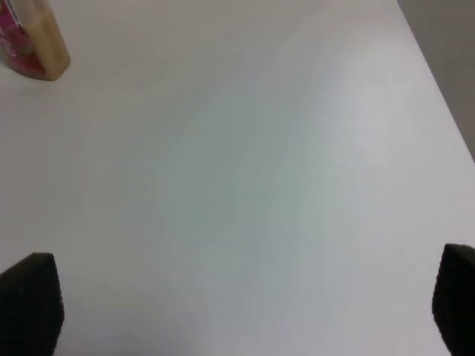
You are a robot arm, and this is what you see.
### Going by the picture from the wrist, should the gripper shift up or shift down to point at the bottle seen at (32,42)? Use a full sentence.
For the jaws to point directly at the bottle seen at (32,42), the camera frame direction is up.

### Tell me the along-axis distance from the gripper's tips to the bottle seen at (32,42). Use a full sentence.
For the fingertips to be even with the bottle seen at (32,42), the arm must advance 30.5cm.

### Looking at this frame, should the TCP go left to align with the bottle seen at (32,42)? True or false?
True

